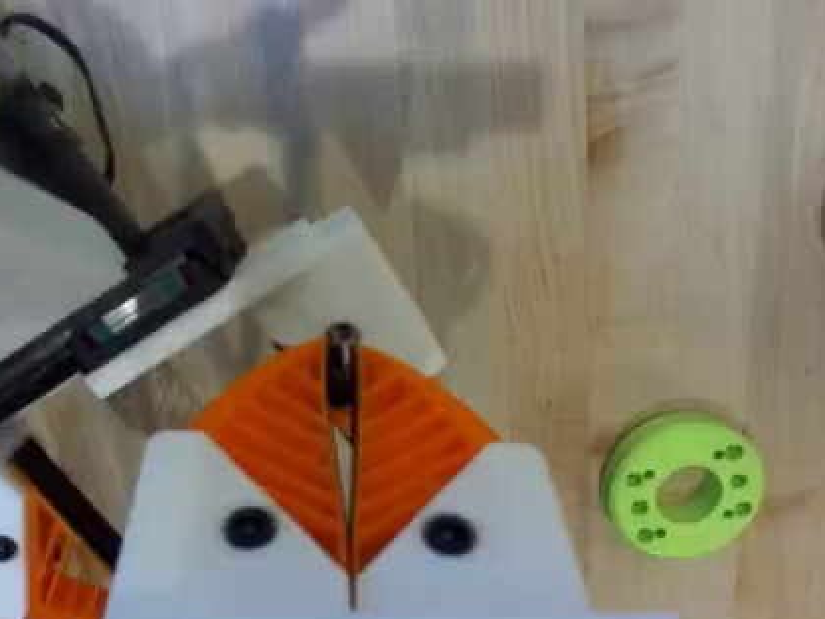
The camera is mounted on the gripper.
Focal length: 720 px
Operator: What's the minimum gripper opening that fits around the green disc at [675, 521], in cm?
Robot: 9.0 cm
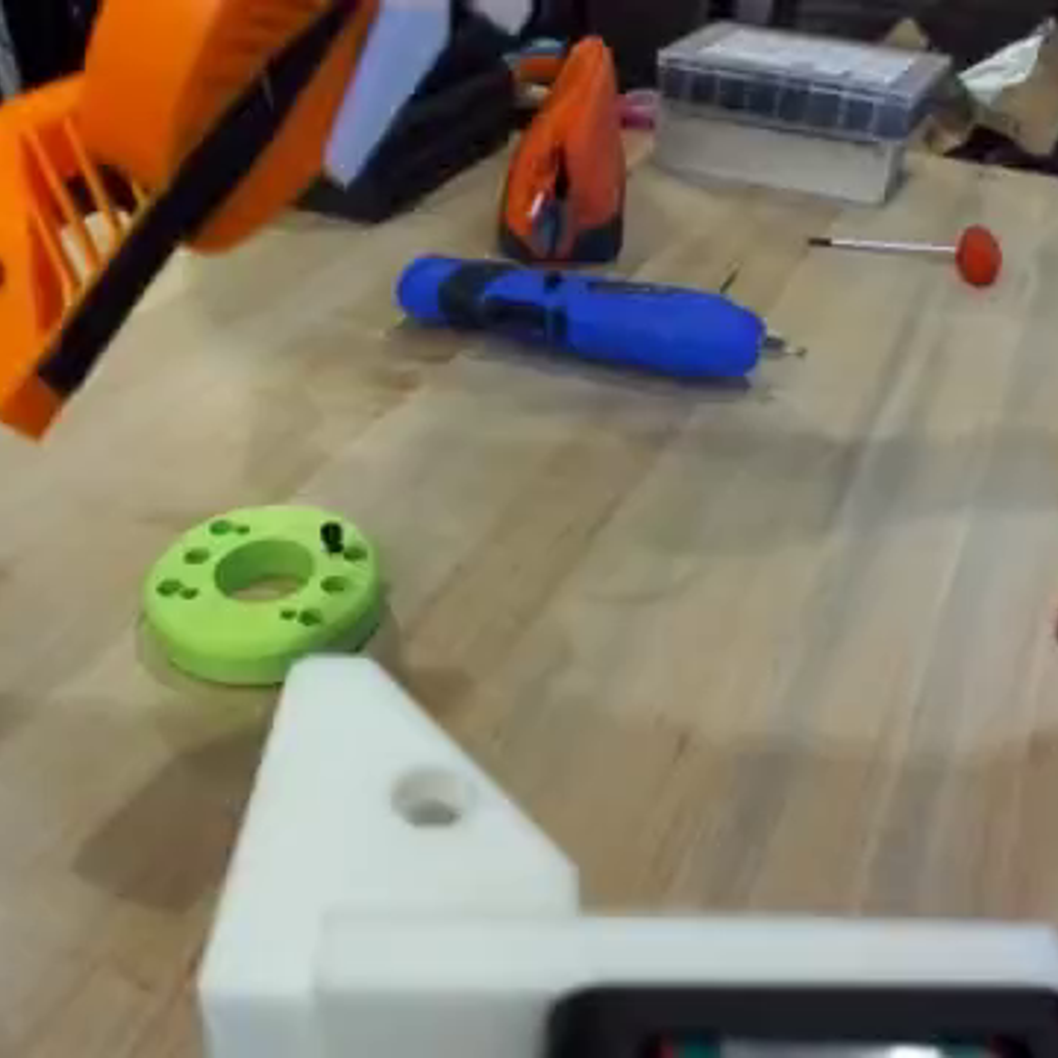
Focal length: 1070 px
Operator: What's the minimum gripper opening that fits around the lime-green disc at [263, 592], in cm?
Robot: 8.6 cm
